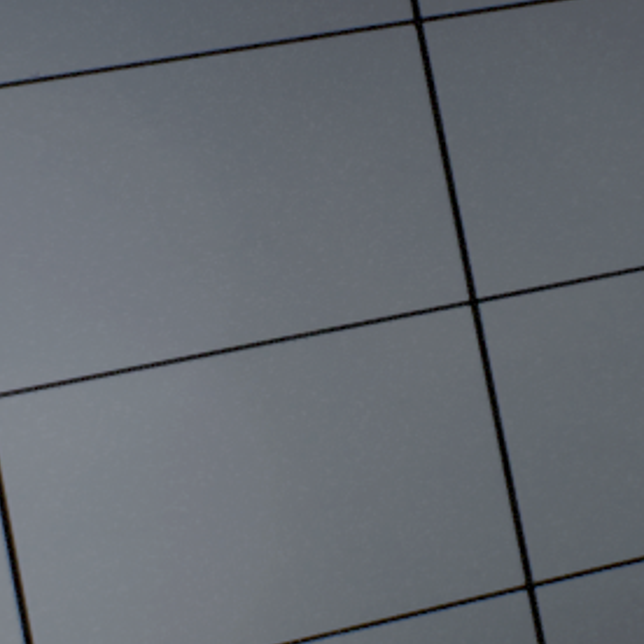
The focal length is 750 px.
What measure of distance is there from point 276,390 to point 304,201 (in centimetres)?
32

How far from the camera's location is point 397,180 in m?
1.26

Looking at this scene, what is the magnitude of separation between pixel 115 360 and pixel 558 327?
747 mm

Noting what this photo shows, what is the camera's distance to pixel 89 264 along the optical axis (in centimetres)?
119

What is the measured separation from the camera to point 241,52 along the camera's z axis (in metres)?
1.22

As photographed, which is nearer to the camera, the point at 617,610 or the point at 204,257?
the point at 204,257

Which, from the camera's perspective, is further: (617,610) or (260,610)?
(617,610)

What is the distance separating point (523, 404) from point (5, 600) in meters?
0.90

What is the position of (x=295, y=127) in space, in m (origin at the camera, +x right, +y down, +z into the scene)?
(-0.05, -0.33, 1.23)

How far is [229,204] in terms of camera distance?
1219 millimetres

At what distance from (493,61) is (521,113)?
101 mm

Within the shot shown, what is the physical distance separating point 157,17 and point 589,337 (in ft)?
2.97

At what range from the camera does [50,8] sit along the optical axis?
46.3 inches

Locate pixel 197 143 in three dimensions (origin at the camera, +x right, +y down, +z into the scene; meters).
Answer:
(-0.21, -0.30, 1.21)

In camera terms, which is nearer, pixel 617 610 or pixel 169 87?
pixel 169 87

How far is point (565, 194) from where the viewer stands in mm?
1294

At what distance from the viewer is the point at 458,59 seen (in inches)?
49.8

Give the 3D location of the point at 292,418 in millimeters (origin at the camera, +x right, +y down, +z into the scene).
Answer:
(-50, 156, 1237)

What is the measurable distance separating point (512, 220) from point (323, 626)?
75 centimetres

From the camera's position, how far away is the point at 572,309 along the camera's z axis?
1298 mm

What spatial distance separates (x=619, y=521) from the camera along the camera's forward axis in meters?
1.31
